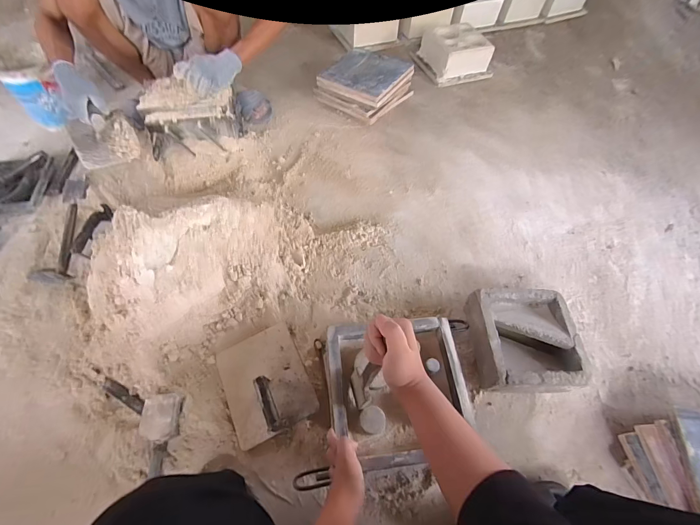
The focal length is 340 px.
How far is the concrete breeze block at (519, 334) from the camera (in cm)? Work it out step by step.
Edge pixels: (470, 338), (581, 339)
True size ≈ 24.0 cm
Size in the image = sqrt((581 - 470)^2 + (339 - 338)^2) = 111 px
Depth = focal length * true size / size in the image = 340 * 24.0 / 111 = 73.5 cm
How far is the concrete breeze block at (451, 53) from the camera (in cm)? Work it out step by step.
Edge pixels: (416, 53), (493, 53)
True size ≈ 29.1 cm
Size in the image = 493 - 416 = 77 px
Depth = focal length * true size / size in the image = 340 * 29.1 / 77 = 128.5 cm
